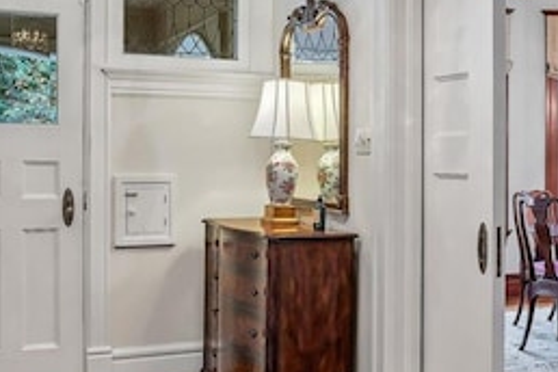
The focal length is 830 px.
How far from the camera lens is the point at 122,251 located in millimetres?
4323

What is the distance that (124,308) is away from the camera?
4.35 meters

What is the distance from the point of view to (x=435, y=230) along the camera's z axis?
3.44 meters

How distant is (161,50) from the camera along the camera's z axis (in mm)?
4398

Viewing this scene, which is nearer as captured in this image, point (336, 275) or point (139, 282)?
point (336, 275)

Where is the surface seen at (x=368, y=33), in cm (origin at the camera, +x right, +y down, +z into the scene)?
(39, -67, 362)

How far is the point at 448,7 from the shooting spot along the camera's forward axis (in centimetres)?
335

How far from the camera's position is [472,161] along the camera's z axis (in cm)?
321

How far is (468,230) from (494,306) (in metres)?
0.31

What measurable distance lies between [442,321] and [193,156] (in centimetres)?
169

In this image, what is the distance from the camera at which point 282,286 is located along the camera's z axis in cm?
358

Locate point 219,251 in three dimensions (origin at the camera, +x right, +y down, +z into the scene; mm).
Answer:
(-298, 329, 4158)

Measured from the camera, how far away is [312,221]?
411 cm

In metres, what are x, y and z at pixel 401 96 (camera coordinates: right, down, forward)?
(0.51, -0.38, 3.47)

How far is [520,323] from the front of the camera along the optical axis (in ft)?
19.7

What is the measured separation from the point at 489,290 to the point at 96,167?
2104mm

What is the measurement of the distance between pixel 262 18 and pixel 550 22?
12.0 feet

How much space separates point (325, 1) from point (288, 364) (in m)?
1.71

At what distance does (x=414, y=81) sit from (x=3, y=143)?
203 cm
